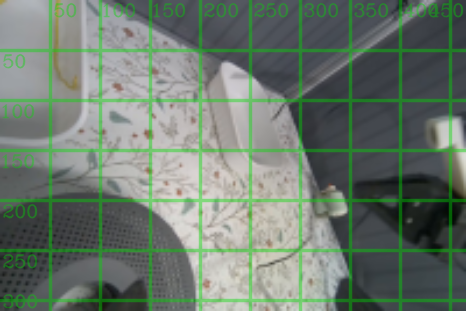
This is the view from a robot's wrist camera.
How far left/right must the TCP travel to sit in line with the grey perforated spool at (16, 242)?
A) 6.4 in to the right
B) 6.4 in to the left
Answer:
B
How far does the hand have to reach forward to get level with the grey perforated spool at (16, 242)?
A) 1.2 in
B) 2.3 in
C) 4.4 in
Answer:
B
